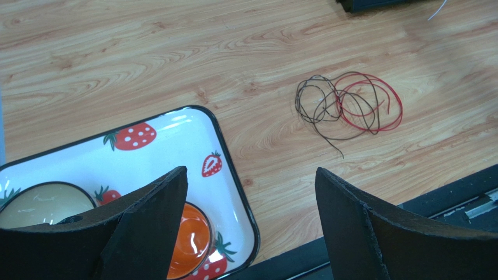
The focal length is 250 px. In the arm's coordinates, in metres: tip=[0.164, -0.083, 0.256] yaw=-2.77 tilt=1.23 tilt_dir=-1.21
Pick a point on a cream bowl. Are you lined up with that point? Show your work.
Cream bowl: at (41, 204)
Going straight down, the gripper lands at: (246, 210)
Offset right in the picture ≈ -0.260 m
Offset up in the picture ≈ -0.002 m
Picture right, in the arm's axes = (cos(yaw), sin(yaw)) = (cos(-2.77), sin(-2.77)) = (-0.932, -0.363)
Picture up, in the arm's axes = (-sin(yaw), cos(yaw)) = (0.363, -0.932)
Move = offset right * picture right + offset up * picture up = -0.260 * (-0.932, -0.363) + (-0.002) * (0.363, -0.932) = (0.242, 0.096) m
New position = tip + move = (0.164, -0.083) + (0.242, 0.096) = (0.406, 0.013) m
Length of the move = sqrt(0.242^2 + 0.096^2) = 0.260 m
Lined up (within 0.02 m)? 0.260 >= 0.02, so no
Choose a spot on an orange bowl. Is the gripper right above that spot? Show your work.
Orange bowl: at (190, 245)
Going straight down, the gripper lands at: (246, 210)
Offset right in the picture ≈ -0.064 m
Offset up in the picture ≈ -0.046 m
Picture right, in the arm's axes = (cos(yaw), sin(yaw)) = (cos(-2.77), sin(-2.77)) = (-0.932, -0.363)
Picture up, in the arm's axes = (-sin(yaw), cos(yaw)) = (0.363, -0.932)
Move = offset right * picture right + offset up * picture up = -0.064 * (-0.932, -0.363) + (-0.046) * (0.363, -0.932) = (0.043, 0.066) m
New position = tip + move = (0.164, -0.083) + (0.043, 0.066) = (0.207, -0.017) m
Length of the move = sqrt(0.043^2 + 0.066^2) = 0.079 m
Lined up (within 0.02 m)? 0.079 >= 0.02, so no
